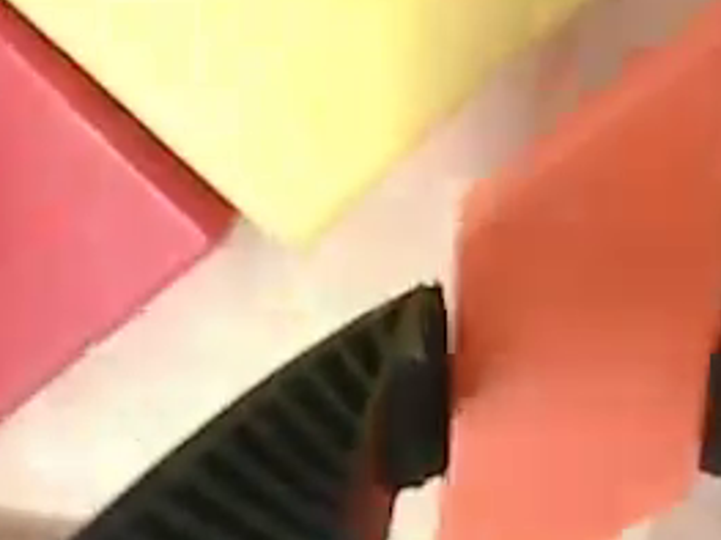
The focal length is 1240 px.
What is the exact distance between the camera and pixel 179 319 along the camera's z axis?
0.15 meters

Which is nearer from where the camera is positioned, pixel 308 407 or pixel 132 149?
pixel 308 407

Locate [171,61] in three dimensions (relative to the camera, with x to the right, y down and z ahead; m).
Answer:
(-0.019, -0.021, 0.125)

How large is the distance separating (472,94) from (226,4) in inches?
1.00

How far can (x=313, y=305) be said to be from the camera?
14.8 cm

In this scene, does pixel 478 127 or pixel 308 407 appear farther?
pixel 478 127

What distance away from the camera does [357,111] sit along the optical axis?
0.406 ft

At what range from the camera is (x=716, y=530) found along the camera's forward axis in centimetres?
14.5

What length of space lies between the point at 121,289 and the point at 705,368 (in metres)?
0.06

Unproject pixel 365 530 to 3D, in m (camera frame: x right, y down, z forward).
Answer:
(0.001, 0.020, 0.102)

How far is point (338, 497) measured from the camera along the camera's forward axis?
10.1 cm

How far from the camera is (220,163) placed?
13.0cm

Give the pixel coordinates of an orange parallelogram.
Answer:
(590, 330)

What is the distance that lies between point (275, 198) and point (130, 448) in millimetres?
49

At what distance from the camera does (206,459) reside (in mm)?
104

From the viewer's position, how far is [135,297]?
141 millimetres

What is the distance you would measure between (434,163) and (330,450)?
4.0 cm
